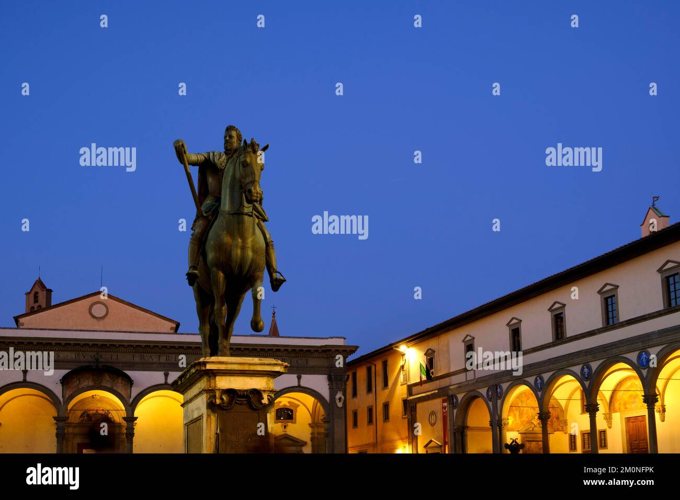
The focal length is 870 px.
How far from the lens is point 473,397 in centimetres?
4241

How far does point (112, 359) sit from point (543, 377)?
20.9m

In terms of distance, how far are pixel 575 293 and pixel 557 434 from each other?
24.3 ft

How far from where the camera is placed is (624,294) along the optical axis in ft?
104

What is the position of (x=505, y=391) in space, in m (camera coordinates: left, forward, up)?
(-7.43, 39.06, -6.35)

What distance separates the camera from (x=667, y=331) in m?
28.5

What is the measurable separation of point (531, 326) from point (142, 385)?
19084 millimetres

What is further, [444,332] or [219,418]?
[444,332]

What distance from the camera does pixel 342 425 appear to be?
4478 centimetres

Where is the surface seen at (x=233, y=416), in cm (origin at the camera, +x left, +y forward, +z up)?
(105, 856, -164)

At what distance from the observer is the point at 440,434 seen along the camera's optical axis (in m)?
44.7

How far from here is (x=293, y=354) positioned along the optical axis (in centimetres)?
4528

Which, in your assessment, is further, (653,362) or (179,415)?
(179,415)

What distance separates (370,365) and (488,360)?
52.0 feet

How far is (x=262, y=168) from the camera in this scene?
30.0 ft

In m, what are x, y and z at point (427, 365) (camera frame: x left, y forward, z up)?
(-4.83, 47.97, -6.39)

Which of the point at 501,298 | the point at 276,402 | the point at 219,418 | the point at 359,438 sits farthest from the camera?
the point at 359,438

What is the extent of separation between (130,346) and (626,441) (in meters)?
23.5

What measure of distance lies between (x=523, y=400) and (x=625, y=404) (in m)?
6.51

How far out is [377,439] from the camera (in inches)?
2098

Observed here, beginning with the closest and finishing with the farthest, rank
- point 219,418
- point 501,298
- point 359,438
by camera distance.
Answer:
point 219,418, point 501,298, point 359,438

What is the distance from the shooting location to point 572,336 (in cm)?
3441

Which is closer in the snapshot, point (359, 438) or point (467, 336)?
point (467, 336)
